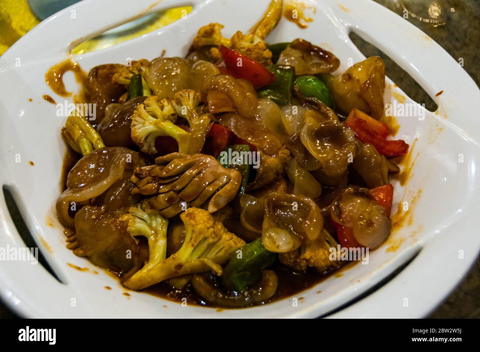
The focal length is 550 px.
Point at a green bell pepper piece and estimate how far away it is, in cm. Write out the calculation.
Position in the image: (247, 266)
Edges: (225, 287), (266, 249)
Size in the image = √((266 − 225)² + (287 − 249)²) = 56 px
True size ≈ 2.7 cm
Distance from the camera = focal length × true size / size in the image = 550 × 2.7 / 56 = 26.5 cm
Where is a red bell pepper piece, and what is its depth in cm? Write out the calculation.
Position in the image: (376, 138)
Edges: (345, 121), (404, 154)
Size in the image = √((404 − 345)² + (154 − 121)²) = 68 px
True size ≈ 3.8 cm
Distance from the camera = focal length × true size / size in the image = 550 × 3.8 / 68 = 30.7 cm
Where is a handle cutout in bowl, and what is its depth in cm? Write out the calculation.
Position in the image: (131, 30)
Edges: (71, 52), (192, 7)
Size in the image = √((192 − 71)² + (52 − 7)²) = 129 px
True size ≈ 9.0 cm
Distance from the camera = focal length × true size / size in the image = 550 × 9.0 / 129 = 38.4 cm
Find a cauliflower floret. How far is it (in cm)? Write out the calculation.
Position in the image: (192, 251)
Edges: (129, 287), (226, 230)
Size in the image = √((226 − 129)² + (287 − 230)²) = 113 px
True size ≈ 5.5 cm
Distance from the camera = focal length × true size / size in the image = 550 × 5.5 / 113 = 26.8 cm
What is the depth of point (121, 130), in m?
0.299
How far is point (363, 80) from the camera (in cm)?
31.9
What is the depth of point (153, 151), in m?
0.301
